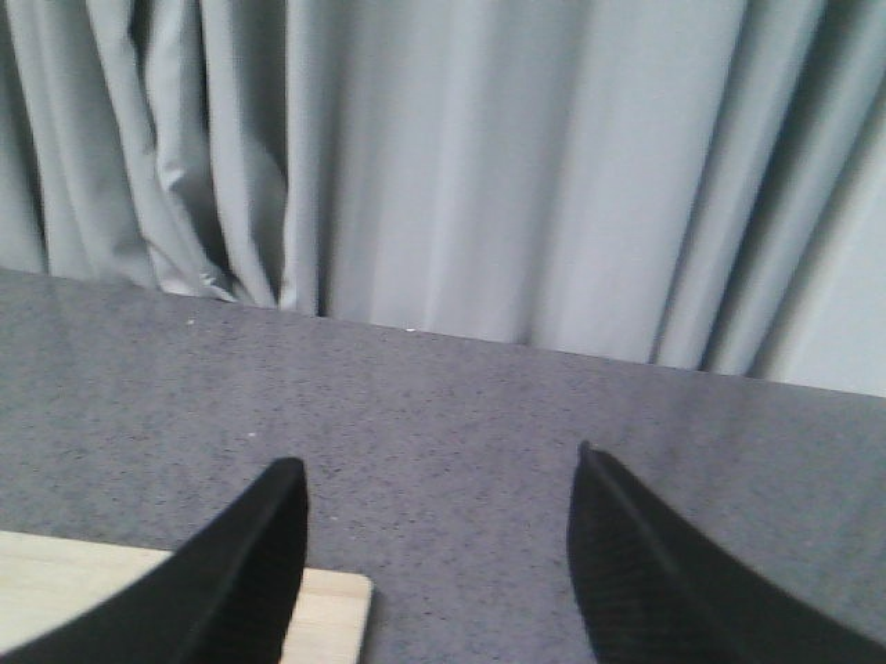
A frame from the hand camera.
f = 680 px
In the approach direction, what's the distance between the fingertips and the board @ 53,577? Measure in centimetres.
About 21.5 cm

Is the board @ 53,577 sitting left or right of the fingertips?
Left

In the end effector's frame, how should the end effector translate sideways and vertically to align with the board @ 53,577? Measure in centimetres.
22.1 cm to the left and 20.3 cm down

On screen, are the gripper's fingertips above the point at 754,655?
Yes

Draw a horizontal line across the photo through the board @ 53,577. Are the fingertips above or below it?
Above

